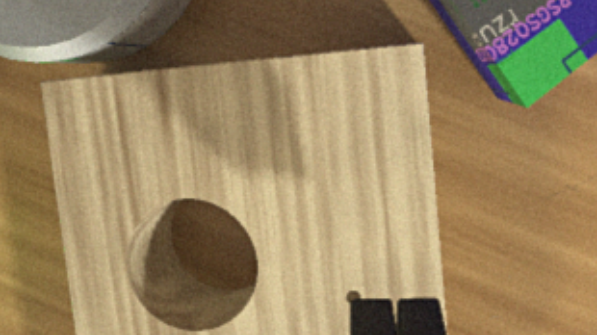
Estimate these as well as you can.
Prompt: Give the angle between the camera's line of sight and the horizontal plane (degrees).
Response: 76

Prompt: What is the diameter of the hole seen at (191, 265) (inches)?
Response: 1.5

